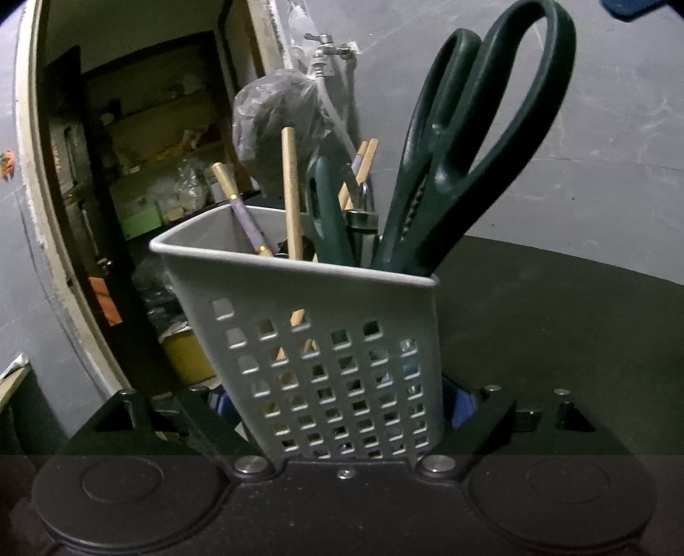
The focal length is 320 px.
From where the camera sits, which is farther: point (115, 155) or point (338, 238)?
point (115, 155)

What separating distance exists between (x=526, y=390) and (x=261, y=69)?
3.205ft

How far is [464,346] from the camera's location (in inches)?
11.16

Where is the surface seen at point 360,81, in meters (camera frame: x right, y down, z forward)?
(0.029, -0.518, 0.654)

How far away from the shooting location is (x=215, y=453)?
0.06 m

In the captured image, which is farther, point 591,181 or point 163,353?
point 163,353

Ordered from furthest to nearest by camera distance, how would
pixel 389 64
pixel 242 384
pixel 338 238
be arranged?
1. pixel 389 64
2. pixel 338 238
3. pixel 242 384

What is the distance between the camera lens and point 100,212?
3.811 feet

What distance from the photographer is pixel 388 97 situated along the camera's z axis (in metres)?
0.60

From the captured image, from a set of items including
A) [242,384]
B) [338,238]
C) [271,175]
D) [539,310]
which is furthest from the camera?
[271,175]

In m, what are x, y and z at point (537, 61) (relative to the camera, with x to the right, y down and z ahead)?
(0.265, -0.327, 0.300)

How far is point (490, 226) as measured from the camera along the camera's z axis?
0.53m

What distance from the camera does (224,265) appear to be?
79mm

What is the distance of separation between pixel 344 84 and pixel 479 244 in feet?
1.80

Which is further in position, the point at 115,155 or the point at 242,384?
the point at 115,155

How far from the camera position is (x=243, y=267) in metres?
0.08

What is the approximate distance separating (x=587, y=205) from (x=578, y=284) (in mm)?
126

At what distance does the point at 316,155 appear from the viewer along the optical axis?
695mm

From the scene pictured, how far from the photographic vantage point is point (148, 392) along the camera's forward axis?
1487mm

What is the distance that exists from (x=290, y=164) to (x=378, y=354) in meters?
0.13

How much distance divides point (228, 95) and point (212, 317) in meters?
2.03

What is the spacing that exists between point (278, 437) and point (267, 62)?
95.5 cm

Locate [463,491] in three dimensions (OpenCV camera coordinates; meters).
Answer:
(0.021, 0.037, 0.049)
